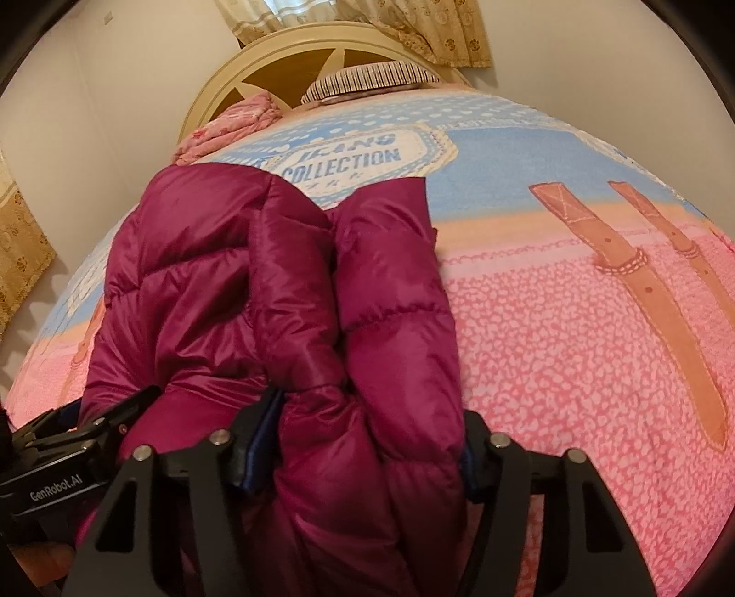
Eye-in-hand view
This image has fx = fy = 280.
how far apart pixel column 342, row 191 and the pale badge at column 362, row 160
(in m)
My estimate is 0.093 m.
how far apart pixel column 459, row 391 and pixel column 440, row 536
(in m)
My estimate is 0.050 m.
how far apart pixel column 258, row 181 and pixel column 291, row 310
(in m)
My estimate is 0.075 m.
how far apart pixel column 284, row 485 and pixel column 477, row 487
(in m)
My estimate is 0.057 m.
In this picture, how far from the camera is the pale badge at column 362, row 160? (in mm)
About 339 mm from the camera.
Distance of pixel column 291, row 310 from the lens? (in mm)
100 mm or so.
